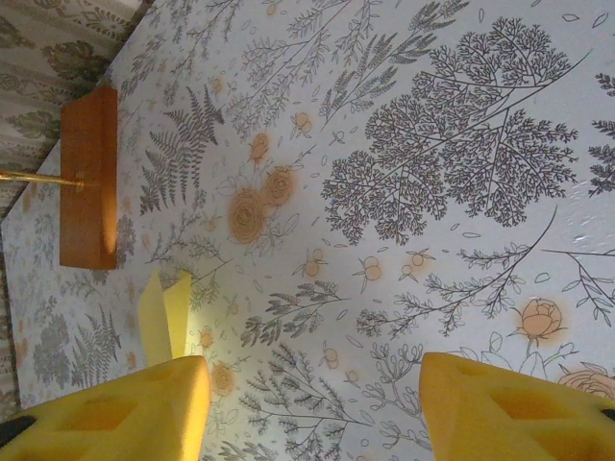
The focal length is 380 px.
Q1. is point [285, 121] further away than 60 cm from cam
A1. no

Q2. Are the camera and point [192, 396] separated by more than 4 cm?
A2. yes

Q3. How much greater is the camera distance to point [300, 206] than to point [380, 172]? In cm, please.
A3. around 3.8 cm

